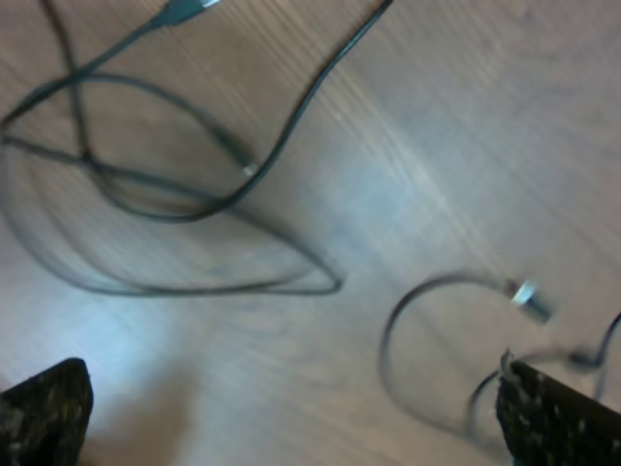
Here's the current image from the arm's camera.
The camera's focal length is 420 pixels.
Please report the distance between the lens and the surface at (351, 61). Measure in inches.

11.5 inches.

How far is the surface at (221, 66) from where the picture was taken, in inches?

11.2 inches.

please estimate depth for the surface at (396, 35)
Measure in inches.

11.4 inches.

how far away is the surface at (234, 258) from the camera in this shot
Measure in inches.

12.3 inches.

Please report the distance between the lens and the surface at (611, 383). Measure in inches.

14.2 inches.

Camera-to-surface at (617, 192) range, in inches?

12.9 inches.

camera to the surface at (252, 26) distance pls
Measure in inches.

11.1 inches.

